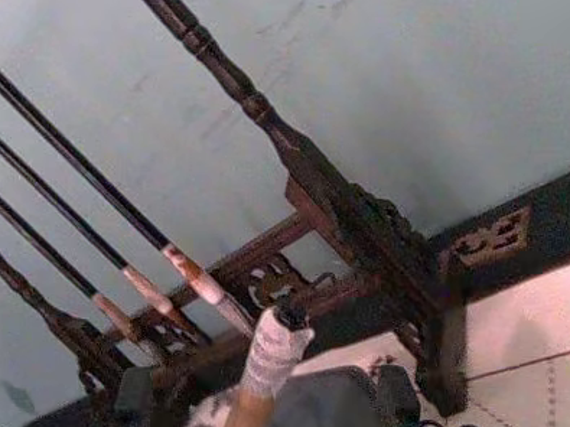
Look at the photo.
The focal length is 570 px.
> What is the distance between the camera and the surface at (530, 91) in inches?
About 13.3 inches
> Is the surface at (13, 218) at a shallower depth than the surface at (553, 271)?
No
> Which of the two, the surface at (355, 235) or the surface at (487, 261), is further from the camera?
The surface at (487, 261)
